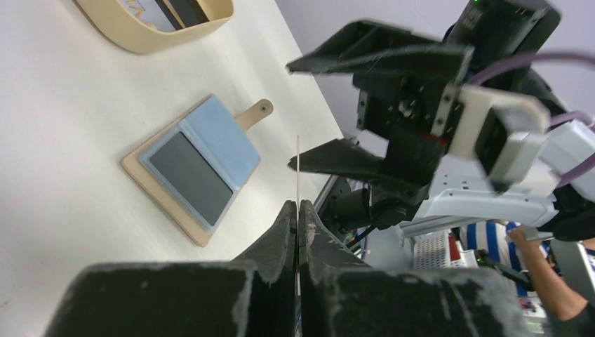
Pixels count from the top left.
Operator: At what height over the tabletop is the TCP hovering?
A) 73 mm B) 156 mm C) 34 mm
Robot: B
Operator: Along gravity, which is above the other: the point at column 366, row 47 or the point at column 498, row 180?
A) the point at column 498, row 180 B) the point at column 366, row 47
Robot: A
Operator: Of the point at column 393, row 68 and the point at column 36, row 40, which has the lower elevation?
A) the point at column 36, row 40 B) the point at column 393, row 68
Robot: A
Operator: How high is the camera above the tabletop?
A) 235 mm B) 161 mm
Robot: A
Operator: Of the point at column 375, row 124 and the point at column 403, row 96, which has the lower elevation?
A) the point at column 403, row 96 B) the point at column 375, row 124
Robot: B
